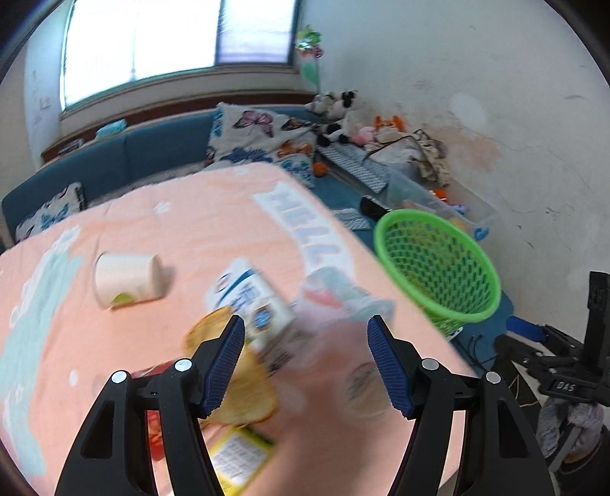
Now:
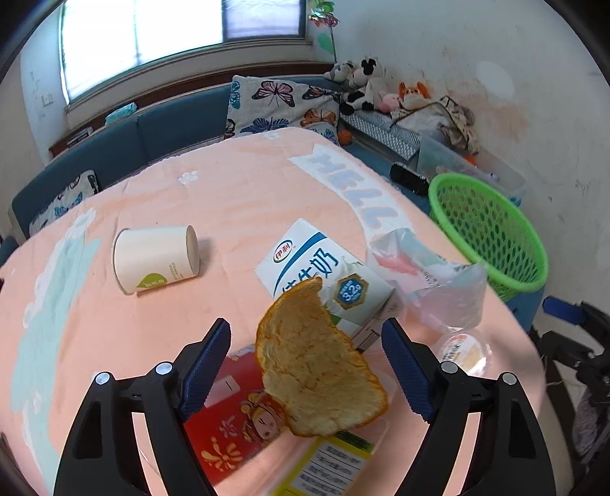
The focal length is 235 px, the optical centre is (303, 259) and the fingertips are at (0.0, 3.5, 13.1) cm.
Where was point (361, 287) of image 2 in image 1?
[270, 316]
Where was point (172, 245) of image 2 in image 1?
[141, 271]
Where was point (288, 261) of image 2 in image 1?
[225, 291]
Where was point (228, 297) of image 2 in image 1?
[183, 318]
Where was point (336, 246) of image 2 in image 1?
[261, 281]
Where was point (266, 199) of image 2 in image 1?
[225, 233]
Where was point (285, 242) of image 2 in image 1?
[226, 275]
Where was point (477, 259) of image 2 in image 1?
[413, 292]
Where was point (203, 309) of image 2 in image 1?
[162, 326]
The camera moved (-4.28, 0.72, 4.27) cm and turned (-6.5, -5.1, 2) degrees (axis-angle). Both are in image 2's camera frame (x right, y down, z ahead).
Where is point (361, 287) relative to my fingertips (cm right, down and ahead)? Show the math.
Match in image 1: (270, 316)
Lens distortion: small
Without the rotation = (270, 316) rotated by (6.5, 5.1, -2) degrees = (293, 289)
Shift in x = 293 - 361 = -68 px
Pixels from centre = 293 - 303 = -10 px
Depth = (focal length * move right - pixels from centre * move ahead) / shift = (235 * (-4.28) - (-10) * 4.27) / (-68) = (-1005.8 - (-42.7)) / (-68) = -963.1 / (-68) = 14.2 cm
Right of the camera = (x - centre x) * depth / focal length = (361 - 303) * 14.2 / 235 = 3.5 cm
Down from the camera = (y - centre y) * depth / focal length = (287 - 259) * 14.2 / 235 = 1.7 cm
From the fingertips = (right, down, depth) - fingertips = (3.5, 1.7, 14.2) - (0.0, 3.5, 13.1) = (3.5, -1.8, 1.1) cm
Between the fingers? no
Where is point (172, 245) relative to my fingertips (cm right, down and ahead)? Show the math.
Match in image 1: (141, 271)
Lens distortion: too large to triangulate
Depth by eye: about 19.3 cm
Right of the camera: about -12.2 cm
Down from the camera: about -1.3 cm
From the fingertips = (right, down, depth) - fingertips = (-12.2, -1.3, 19.3) - (0.0, 3.5, 13.1) = (-12.2, -4.8, 6.2) cm
Between the fingers? no
